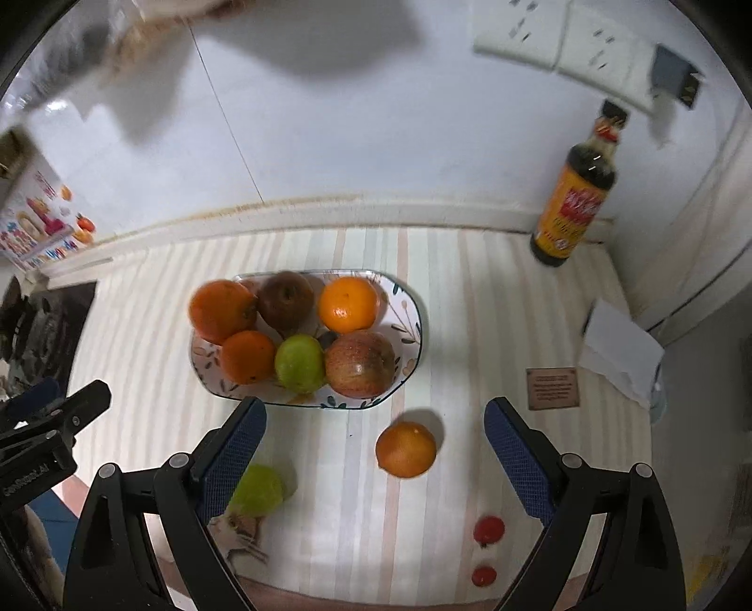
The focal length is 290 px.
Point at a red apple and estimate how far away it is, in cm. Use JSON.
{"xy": [360, 363], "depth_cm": 24.3}
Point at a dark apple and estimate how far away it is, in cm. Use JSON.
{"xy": [285, 299], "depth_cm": 28.2}
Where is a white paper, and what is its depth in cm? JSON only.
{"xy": [620, 348], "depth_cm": 26.7}
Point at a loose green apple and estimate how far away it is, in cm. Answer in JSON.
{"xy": [257, 489], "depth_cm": 21.7}
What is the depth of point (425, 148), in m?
0.285
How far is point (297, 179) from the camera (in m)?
0.333
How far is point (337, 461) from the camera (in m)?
0.267
